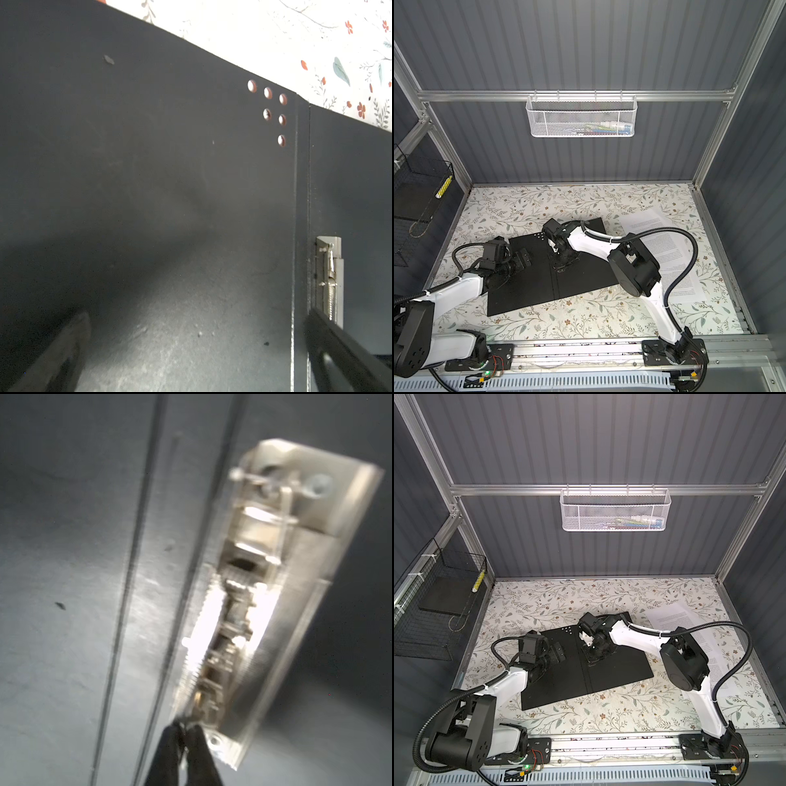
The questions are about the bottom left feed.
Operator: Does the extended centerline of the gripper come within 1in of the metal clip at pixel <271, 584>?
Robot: No
